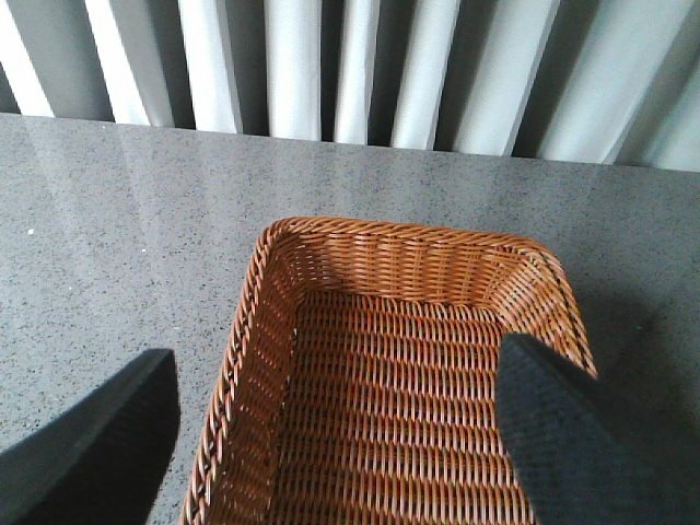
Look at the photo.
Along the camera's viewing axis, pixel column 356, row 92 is 0.606 m out.
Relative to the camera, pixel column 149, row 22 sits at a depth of 0.575 m.
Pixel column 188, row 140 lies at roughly 0.630 m from the camera.
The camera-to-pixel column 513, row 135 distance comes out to 0.636 m.
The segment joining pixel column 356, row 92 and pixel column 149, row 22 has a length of 0.232 m.
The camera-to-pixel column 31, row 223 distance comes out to 0.517 m.
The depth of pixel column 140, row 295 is 0.463 m.
